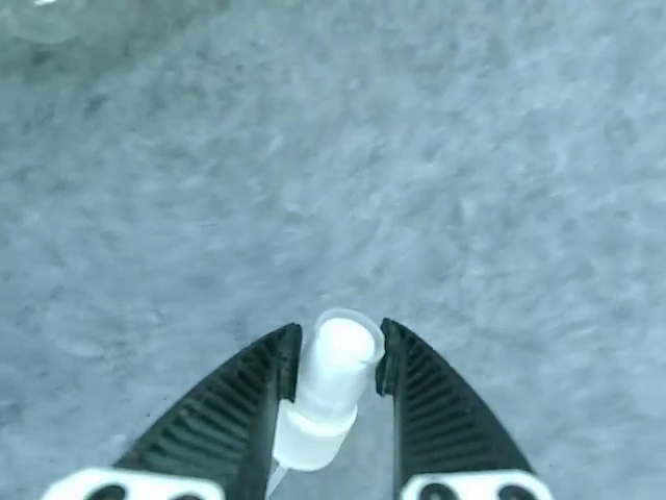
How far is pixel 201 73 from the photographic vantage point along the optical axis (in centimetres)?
16.5

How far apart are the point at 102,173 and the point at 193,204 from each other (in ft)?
0.12

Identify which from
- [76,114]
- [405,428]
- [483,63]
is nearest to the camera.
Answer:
[405,428]

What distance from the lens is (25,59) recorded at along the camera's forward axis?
0.17 meters

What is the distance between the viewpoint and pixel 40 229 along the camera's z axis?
0.590 ft

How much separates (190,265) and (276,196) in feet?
0.14

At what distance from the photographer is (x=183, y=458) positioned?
0.08 metres

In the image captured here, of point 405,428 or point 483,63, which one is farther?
point 483,63

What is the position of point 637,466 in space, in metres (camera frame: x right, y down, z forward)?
(0.098, 0.072, 0.156)

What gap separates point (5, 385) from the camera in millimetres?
188

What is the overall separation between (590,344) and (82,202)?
7.35 inches

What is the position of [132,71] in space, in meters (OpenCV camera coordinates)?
(-0.076, -0.065, 0.169)

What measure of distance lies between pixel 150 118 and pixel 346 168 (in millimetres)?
74

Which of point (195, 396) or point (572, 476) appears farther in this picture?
point (572, 476)

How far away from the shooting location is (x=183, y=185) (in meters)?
0.17

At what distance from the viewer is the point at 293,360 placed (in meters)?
0.12

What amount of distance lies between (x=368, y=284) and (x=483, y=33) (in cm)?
9.0

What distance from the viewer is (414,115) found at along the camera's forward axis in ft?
0.51

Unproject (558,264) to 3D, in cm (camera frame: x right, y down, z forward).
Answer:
(7.0, 0.4, 15.4)

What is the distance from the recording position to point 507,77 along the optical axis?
0.15 meters

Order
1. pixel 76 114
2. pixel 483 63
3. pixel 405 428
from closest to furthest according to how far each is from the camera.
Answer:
pixel 405 428 → pixel 483 63 → pixel 76 114

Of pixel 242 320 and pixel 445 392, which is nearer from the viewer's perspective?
pixel 445 392

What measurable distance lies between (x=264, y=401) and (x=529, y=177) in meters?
0.11
